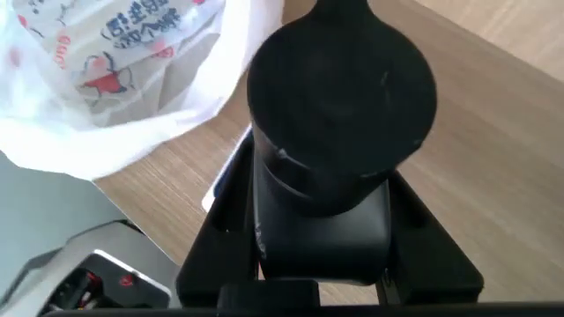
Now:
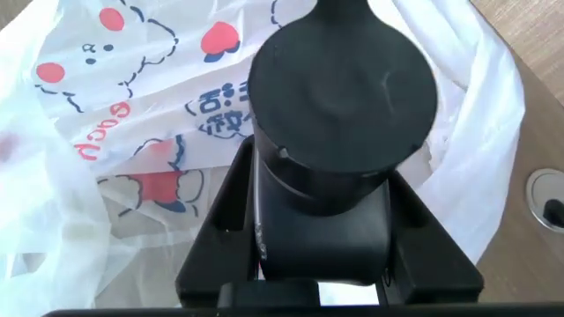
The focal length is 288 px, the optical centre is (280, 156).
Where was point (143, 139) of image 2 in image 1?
[86, 58]
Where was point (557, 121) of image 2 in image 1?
out of view
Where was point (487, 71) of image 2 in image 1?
out of view
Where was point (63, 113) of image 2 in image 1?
[37, 47]
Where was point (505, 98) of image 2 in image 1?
out of view
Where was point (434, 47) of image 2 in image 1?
out of view
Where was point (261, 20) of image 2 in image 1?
out of view
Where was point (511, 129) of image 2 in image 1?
out of view
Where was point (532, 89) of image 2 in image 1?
out of view
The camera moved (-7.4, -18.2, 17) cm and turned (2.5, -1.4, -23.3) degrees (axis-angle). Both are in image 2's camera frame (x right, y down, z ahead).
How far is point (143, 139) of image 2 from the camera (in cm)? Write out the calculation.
Same point in image 1: (86, 58)
Lens distortion: small
Corrected for the turn = (86, 58) rotated by (-2.5, 1.4, 23.3) degrees = (149, 8)
Parallax in y = 8 - 139 = -131 px
Pixels from centre = 8 - 156 = -148 px
Depth = (focal length * move down - pixels from centre * move ahead) / parallax = (288 * (-18.2) - (-148) * 17) / (-131) = (-5241.6 - (-2516)) / (-131) = -2725.6 / (-131) = 20.8 cm
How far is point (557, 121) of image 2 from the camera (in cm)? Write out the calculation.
Same point in image 1: out of view, so can't triangulate
Depth by eye: about 27.3 cm
